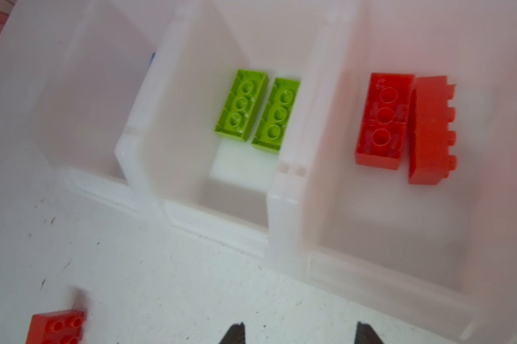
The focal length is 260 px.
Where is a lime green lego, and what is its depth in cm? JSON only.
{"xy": [235, 124], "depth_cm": 23.9}
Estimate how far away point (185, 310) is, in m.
0.223
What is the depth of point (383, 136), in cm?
18.5
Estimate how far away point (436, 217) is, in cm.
18.3
